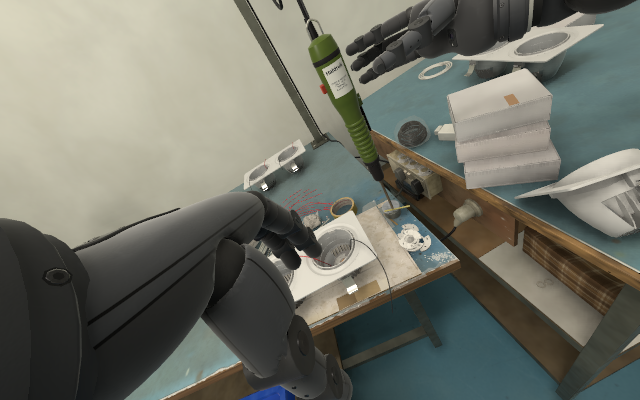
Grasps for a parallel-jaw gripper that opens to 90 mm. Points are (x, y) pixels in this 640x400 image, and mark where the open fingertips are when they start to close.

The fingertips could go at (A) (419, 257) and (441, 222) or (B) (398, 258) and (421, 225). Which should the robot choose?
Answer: B

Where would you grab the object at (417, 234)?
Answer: [[394, 246], [427, 235]]

